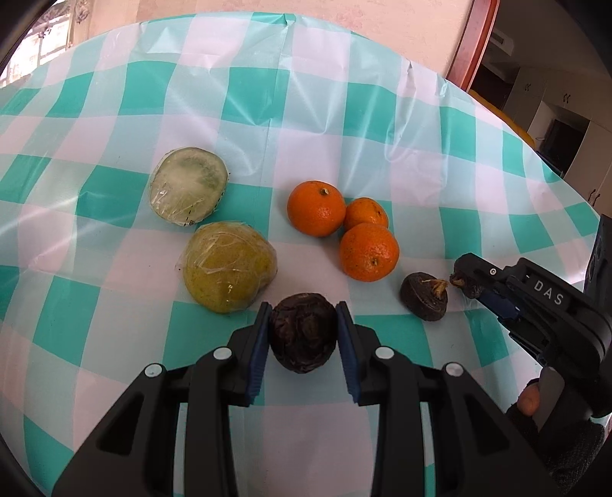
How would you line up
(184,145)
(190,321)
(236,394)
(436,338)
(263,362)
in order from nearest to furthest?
1. (236,394)
2. (263,362)
3. (190,321)
4. (436,338)
5. (184,145)

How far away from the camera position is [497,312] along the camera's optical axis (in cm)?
15.1

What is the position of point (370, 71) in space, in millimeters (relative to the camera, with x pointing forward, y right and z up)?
(171, 62, 172)

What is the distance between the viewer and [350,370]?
76 millimetres

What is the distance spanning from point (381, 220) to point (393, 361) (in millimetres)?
126

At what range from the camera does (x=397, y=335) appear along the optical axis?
14.6cm

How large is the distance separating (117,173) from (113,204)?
31 millimetres

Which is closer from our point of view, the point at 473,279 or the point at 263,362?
the point at 263,362

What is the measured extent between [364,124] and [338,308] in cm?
17.4

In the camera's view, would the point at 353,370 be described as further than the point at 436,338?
No

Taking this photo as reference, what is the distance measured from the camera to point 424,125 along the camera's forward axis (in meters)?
0.195

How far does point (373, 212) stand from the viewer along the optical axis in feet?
0.571

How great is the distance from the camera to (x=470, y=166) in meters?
0.208

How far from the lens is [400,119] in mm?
194

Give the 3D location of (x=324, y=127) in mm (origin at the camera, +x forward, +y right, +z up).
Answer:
(194, 17, 113)

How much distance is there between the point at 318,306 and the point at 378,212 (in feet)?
0.335

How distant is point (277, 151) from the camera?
0.650 feet

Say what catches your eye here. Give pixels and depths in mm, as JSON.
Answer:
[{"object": "dry stem", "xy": [439, 288], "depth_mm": 151}, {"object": "dark wrinkled fruit", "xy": [303, 336], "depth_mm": 98}, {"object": "checked tablecloth", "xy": [267, 95], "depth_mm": 174}]
